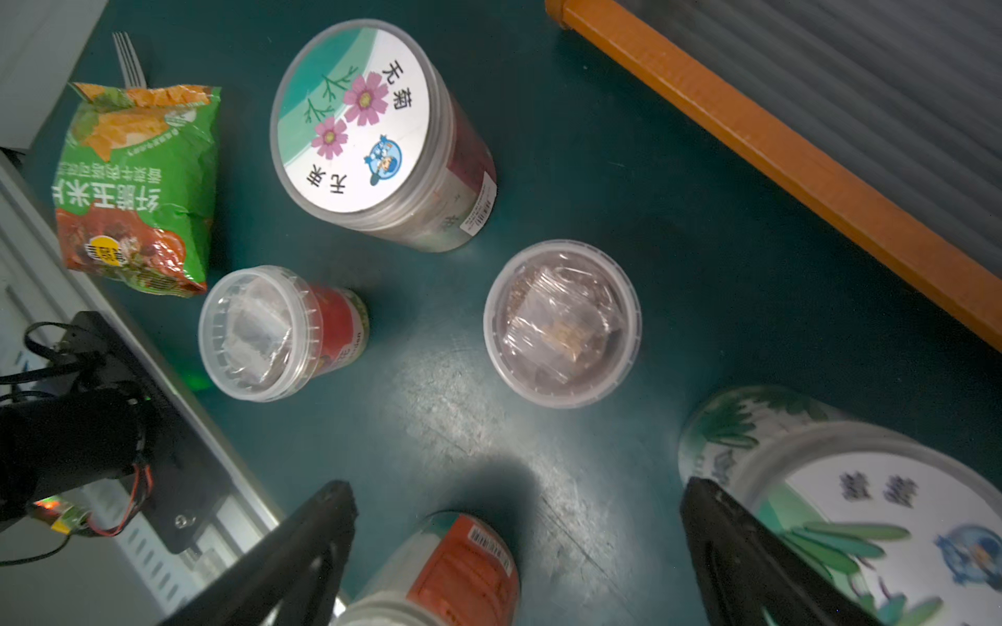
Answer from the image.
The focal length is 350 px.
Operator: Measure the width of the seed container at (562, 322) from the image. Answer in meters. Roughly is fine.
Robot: Roughly 0.07 m
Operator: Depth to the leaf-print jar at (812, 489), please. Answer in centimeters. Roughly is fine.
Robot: Roughly 11 cm
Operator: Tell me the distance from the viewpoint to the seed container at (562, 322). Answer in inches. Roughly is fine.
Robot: Roughly 6 in
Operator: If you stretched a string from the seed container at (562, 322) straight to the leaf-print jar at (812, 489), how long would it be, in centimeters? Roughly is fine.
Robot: Roughly 10 cm
